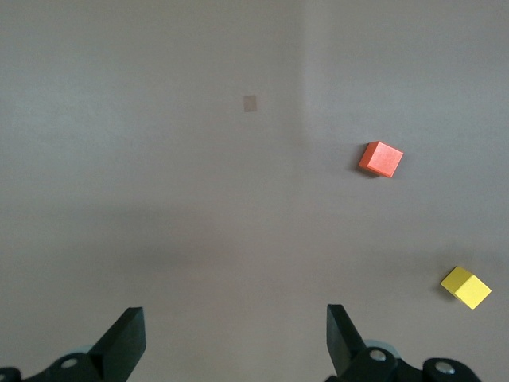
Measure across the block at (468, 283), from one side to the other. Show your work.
Physical span: about 5.3 cm
Edges: (456, 298), (475, 276)
Span in pixels = sqrt((475 - 456)^2 + (298 - 276)^2) = 29 px
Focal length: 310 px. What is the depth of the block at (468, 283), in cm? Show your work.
Distance from the camera = focal length * physical span / span in pixels = 310 * 5.3 / 29 = 56.7 cm
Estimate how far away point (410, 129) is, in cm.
57.6
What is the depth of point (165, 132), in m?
0.578
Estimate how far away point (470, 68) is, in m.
0.561
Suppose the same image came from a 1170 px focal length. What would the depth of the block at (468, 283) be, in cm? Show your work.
Distance from the camera = focal length * physical span / span in pixels = 1170 * 5.3 / 29 = 213.8 cm
